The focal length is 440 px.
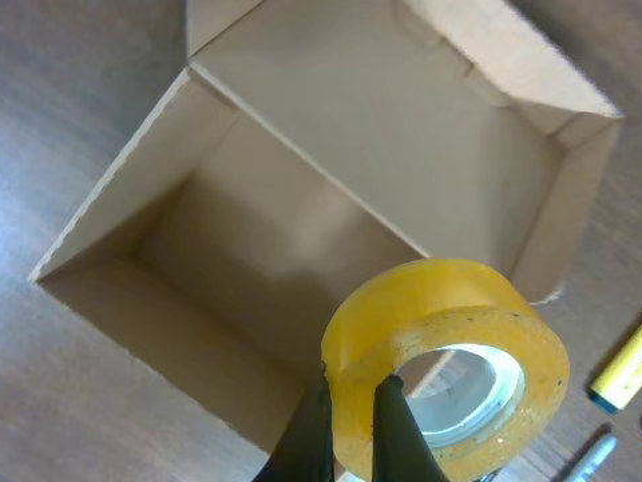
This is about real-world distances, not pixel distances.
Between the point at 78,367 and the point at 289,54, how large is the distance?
0.910 ft

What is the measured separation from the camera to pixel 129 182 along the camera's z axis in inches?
9.39

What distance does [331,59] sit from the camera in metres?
0.23

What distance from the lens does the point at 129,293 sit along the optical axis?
10.84 inches

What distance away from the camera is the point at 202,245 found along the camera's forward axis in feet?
1.05

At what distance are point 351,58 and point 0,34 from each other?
0.25 meters

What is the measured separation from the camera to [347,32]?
9.57 inches

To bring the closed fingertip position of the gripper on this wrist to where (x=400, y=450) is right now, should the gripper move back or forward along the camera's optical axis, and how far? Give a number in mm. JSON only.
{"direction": "back", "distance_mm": 33}

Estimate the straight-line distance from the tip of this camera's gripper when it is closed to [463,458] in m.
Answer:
0.04

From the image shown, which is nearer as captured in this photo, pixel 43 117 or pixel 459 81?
pixel 459 81

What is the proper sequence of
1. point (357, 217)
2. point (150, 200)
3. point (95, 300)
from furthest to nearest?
point (357, 217) → point (150, 200) → point (95, 300)

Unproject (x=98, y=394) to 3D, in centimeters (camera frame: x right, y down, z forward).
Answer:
(-16.7, 11.6, 34.2)

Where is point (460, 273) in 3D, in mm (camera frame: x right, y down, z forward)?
(32, 7, 95)

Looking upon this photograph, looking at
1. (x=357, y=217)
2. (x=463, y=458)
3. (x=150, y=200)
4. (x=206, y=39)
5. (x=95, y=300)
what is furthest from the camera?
(x=357, y=217)

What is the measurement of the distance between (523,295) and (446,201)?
6.2 cm

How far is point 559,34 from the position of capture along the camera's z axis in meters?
0.29

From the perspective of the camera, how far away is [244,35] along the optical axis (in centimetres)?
21.8

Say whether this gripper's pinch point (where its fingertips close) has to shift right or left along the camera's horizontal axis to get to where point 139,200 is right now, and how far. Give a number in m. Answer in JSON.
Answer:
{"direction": "left", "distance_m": 0.116}

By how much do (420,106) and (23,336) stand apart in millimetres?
327

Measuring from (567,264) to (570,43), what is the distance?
0.601 feet

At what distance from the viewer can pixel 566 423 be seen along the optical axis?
12.91 inches

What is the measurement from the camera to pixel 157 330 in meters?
0.26

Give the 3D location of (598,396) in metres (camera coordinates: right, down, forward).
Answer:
(0.210, 0.118, 0.310)

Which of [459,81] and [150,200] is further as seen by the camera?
[150,200]

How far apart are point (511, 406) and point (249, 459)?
0.967 ft

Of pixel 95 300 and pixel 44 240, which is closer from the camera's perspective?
pixel 95 300

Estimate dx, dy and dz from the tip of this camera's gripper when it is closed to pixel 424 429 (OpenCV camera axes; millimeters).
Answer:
(20, 15, 17)
